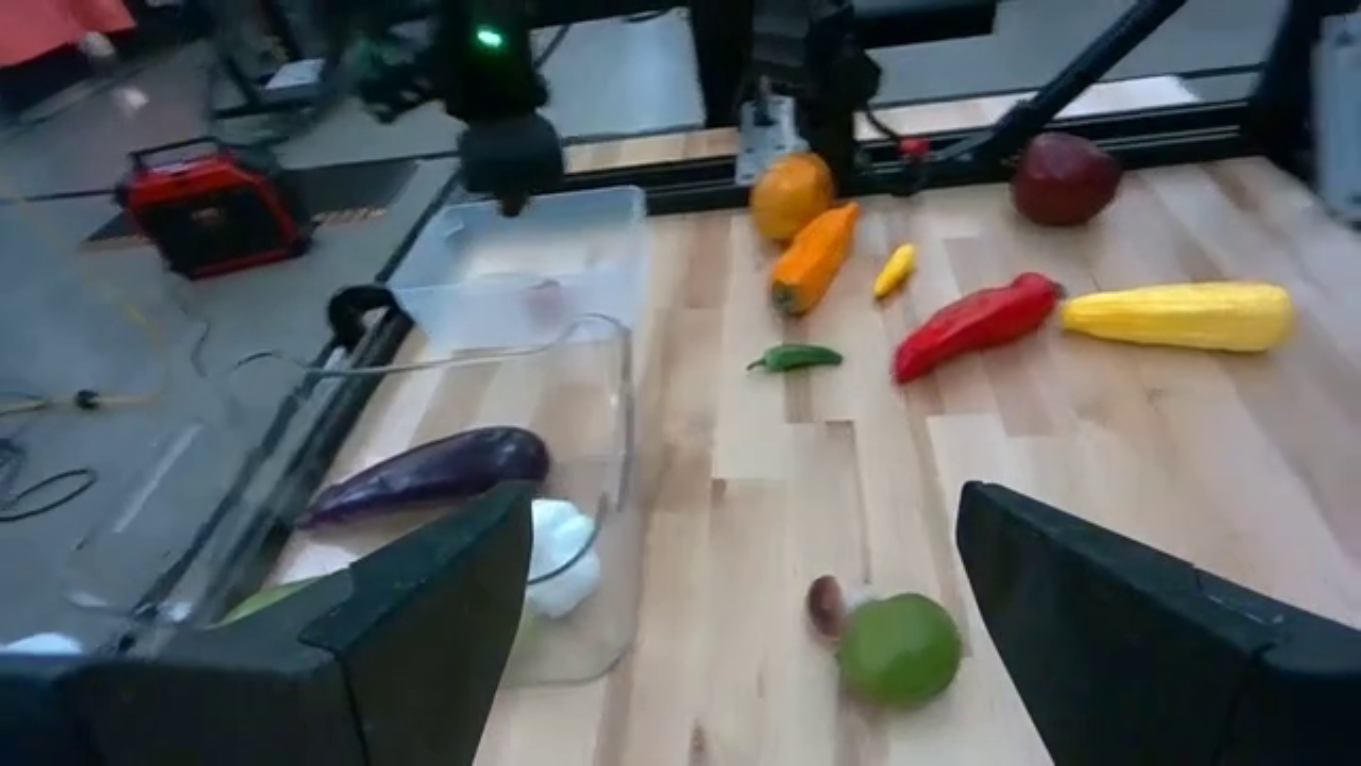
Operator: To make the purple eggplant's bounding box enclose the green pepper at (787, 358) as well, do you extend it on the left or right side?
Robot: right
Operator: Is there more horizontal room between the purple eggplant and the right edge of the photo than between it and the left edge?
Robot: yes
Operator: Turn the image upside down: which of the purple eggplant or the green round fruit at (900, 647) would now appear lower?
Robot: the purple eggplant
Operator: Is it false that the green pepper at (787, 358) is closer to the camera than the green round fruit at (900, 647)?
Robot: yes
